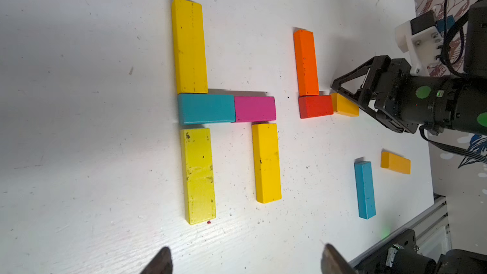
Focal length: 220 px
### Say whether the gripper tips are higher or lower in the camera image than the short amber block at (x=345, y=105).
Lower.

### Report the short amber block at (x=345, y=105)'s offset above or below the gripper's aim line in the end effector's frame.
33 mm down.

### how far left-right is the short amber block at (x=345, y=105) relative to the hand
161 mm to the right.

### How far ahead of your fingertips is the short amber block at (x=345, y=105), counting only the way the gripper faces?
265 mm.

